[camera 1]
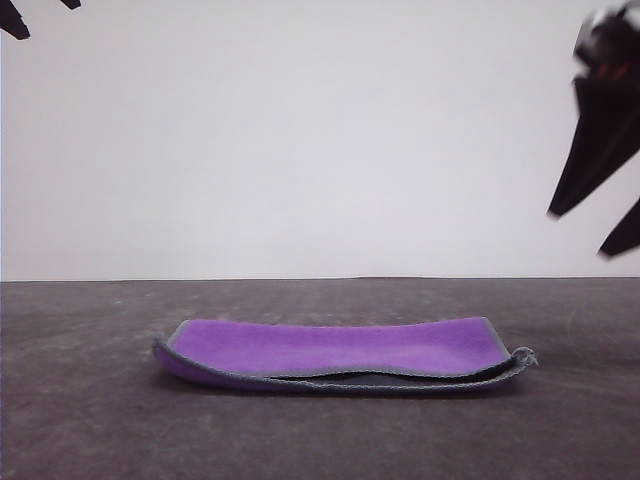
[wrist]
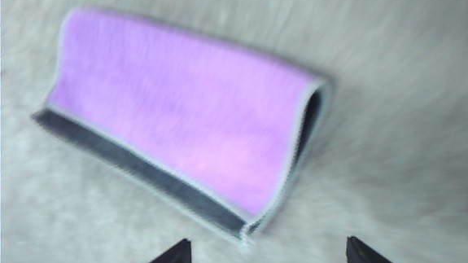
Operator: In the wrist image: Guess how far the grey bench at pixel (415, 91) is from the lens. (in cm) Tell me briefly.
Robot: Looks like 20.5 cm.
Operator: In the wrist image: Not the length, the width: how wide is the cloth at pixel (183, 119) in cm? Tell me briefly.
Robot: Best guess: 11.8 cm.
